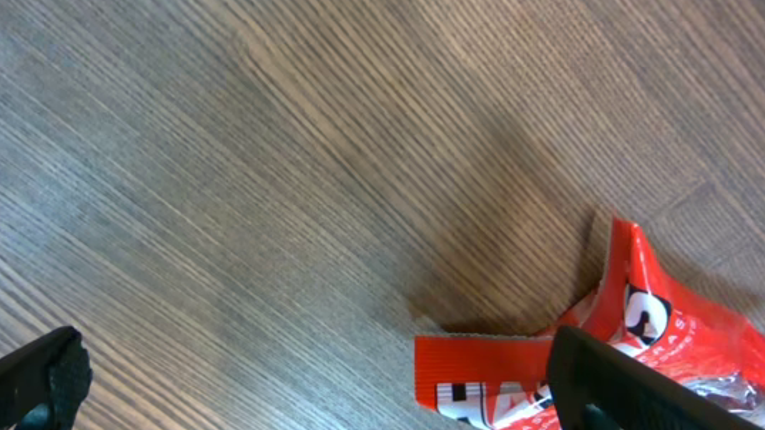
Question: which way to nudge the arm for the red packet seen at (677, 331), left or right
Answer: Right

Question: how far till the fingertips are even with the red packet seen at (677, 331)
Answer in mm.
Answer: 58 millimetres

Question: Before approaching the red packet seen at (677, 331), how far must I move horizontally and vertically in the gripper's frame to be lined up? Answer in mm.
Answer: Right 133 millimetres / down 49 millimetres

